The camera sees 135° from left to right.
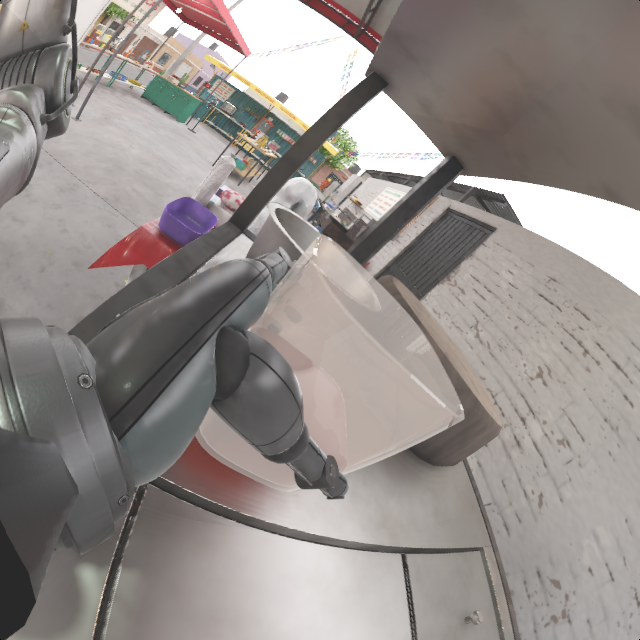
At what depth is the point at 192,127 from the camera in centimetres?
620.7

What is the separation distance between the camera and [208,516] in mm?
136

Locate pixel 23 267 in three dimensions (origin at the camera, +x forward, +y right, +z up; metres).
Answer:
(0.782, -1.538, 0.272)

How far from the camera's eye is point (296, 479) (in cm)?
13.6

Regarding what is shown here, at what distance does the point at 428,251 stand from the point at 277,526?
112.58 inches

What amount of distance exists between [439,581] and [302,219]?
0.549m

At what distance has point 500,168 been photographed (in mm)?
314

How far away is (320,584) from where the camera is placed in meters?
0.140

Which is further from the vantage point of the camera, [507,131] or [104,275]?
[104,275]

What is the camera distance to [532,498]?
2.480 feet

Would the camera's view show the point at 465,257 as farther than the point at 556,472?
Yes

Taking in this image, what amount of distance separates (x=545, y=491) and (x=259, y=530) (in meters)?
1.327

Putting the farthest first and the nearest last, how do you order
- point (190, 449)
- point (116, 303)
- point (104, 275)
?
point (104, 275)
point (116, 303)
point (190, 449)

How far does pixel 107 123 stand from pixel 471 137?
4766 mm

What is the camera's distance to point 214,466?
6.37 inches

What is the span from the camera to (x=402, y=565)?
7.92 inches

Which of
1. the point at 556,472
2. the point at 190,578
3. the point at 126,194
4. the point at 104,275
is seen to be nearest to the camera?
the point at 190,578

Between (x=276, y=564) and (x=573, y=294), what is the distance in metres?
1.813

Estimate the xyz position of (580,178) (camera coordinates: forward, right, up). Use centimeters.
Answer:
(16.9, 28.4, 15.4)

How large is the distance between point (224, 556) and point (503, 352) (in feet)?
5.500

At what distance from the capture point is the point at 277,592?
118 millimetres

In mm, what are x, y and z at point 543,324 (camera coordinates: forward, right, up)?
(1204, 1295, -26)
